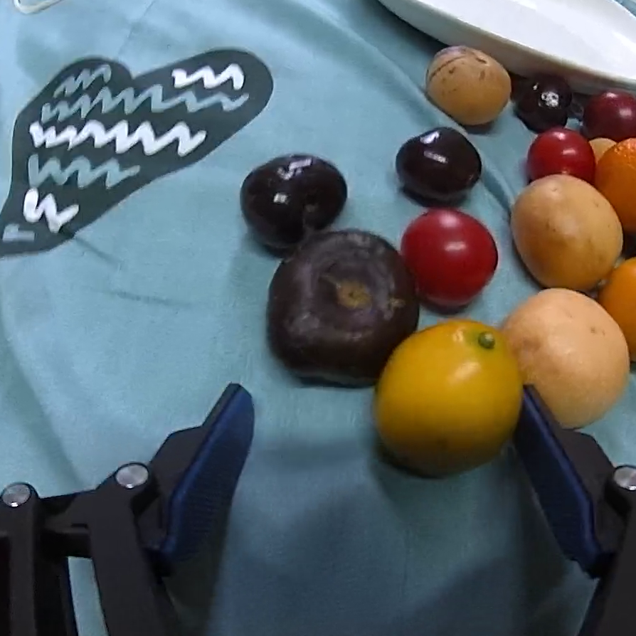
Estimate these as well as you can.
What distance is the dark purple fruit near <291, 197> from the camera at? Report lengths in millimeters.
About 136 mm
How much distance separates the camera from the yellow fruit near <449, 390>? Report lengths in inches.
About 3.7 in
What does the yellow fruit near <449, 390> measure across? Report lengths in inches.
About 1.4 in
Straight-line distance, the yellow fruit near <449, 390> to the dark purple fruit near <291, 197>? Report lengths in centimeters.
About 7.9 cm
